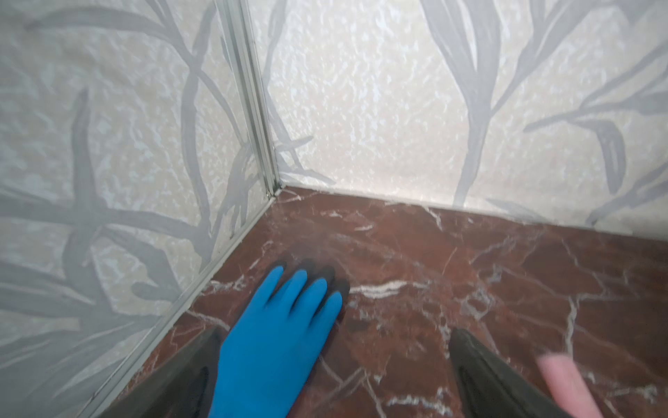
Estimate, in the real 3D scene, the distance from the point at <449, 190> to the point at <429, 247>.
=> 15 centimeters.
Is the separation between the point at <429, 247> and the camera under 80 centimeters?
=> Yes.
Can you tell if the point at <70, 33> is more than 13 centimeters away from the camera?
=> Yes.
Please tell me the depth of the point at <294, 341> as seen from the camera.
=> 23 centimeters.
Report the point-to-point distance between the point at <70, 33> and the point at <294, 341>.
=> 34 centimeters.
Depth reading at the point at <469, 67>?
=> 33 centimeters.
